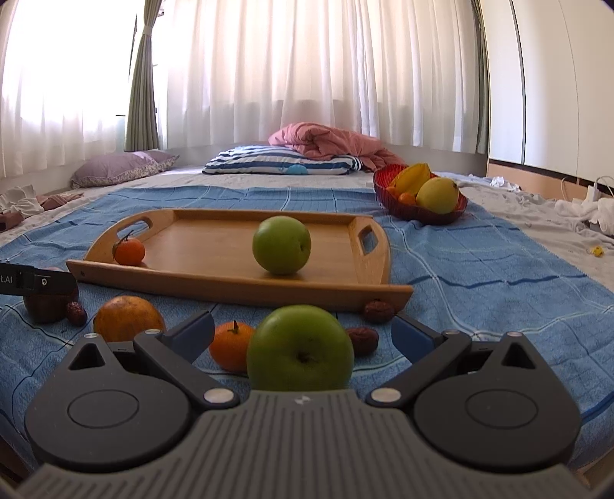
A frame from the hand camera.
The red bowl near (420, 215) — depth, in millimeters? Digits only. 518
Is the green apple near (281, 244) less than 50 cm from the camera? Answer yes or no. yes
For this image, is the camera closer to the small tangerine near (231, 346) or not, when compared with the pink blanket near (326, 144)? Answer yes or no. yes
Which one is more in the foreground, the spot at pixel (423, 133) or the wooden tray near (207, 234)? wooden tray near (207, 234)
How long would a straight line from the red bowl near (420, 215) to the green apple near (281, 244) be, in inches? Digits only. 14.0
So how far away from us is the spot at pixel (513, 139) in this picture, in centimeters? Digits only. 115.9
